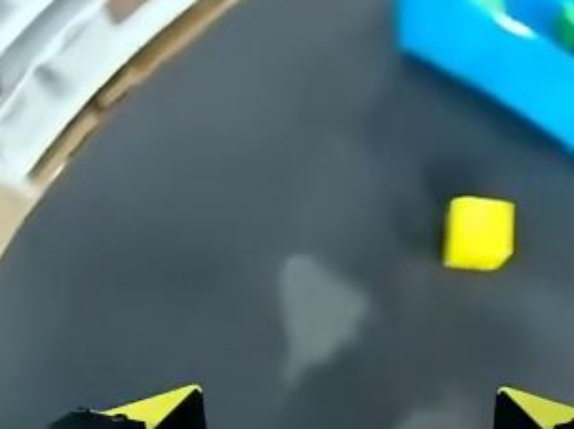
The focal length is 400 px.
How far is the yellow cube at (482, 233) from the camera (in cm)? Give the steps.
Actual size ≈ 3.8 cm
Edges: (443, 233), (514, 233)
Size in the image = 514 − 443 = 71 px
Depth = focal length × actual size ÷ size in the image = 400 × 3.8 ÷ 71 = 21.4 cm
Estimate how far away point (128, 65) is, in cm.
124.5
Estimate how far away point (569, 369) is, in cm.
20.1
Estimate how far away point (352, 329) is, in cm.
22.3
